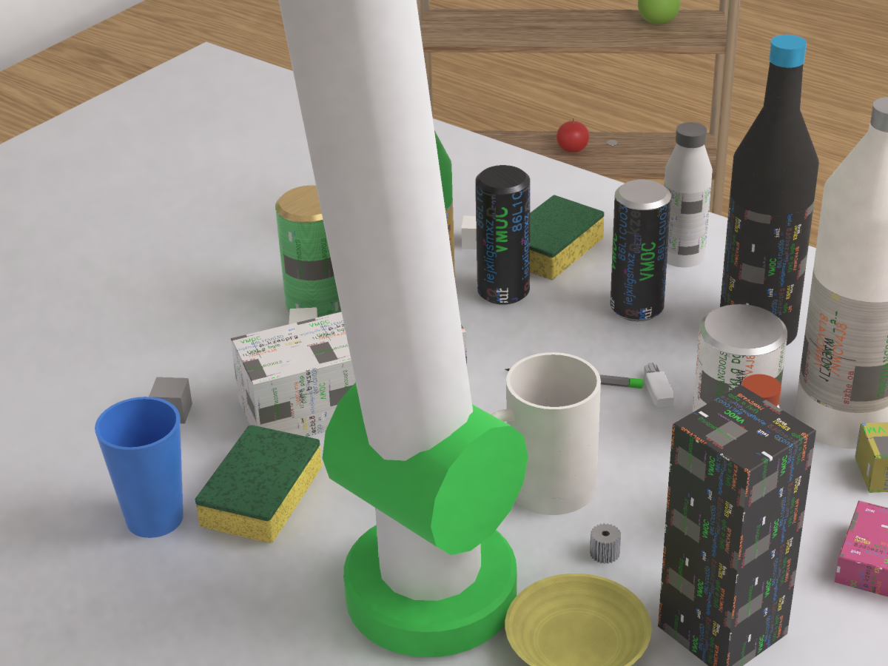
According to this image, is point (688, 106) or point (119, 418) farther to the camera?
point (688, 106)

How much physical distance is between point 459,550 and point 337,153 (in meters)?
0.336

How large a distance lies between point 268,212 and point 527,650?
2.341 ft

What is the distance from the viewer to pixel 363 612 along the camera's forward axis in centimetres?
117.6

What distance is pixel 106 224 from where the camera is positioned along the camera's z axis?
5.605ft

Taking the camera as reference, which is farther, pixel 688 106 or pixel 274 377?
pixel 688 106

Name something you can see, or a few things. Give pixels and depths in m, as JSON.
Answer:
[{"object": "box", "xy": [733, 527], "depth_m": 1.072}, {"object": "sponge", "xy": [562, 234], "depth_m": 1.601}]

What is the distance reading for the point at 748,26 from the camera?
13.967ft

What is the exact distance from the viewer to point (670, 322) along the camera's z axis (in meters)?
1.527

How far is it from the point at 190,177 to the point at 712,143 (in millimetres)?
1602

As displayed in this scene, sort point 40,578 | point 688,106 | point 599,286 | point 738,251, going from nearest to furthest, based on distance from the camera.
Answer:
point 40,578
point 738,251
point 599,286
point 688,106

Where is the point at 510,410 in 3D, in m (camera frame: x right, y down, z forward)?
(0.054, 0.063, 1.265)

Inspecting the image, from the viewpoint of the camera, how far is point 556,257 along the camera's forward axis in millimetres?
1580

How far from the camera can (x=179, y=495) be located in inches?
50.77

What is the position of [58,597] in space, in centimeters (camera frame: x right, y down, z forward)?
(-30.7, 21.1, 124.1)

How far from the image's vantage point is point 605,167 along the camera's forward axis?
10.091ft

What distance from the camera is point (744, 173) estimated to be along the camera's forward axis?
4.570 ft

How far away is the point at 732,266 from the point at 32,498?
665mm
